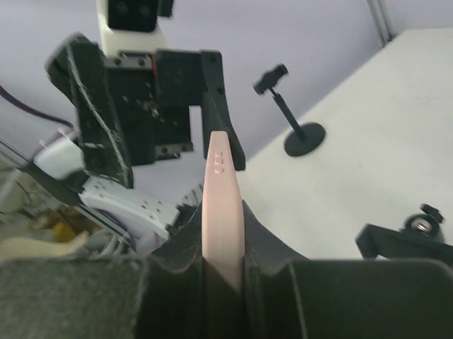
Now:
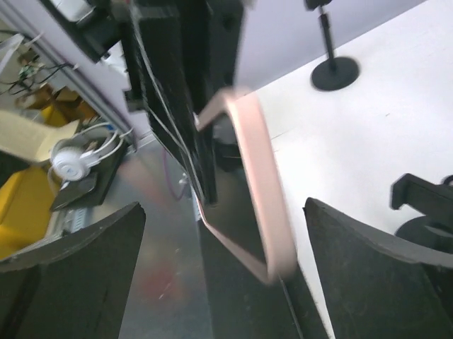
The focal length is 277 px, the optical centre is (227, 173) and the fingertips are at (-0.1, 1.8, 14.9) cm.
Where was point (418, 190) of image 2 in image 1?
[382, 240]
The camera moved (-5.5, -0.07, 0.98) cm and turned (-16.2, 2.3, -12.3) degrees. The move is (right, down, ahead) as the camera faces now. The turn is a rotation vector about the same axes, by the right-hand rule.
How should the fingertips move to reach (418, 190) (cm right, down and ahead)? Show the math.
In image 1: (382, 240)
Lens distortion: small
Corrected for the turn = (382, 240) rotated by (16.2, -2.3, 12.3) degrees = (353, 189)
Disparity in x = 353 - 418 = -65 px
Pixels from centre = 353 - 227 = 126 px
Depth = (focal length * move right - pixels from centre * move ahead) / disparity = (277 * (-5.5) - 126 * 0.98) / (-65) = (-1523.5 - 123.48) / (-65) = -1646.98 / (-65) = 25.3 cm
Right of the camera ≈ 17.7 cm
Down from the camera ≈ 1.6 cm
From the fingertips = (right, down, depth) - fingertips = (17.7, 1.6, 25.3) - (-0.1, 1.8, 14.9) = (17.8, -0.2, 10.4) cm
Would closing now pinch that exact spot? no
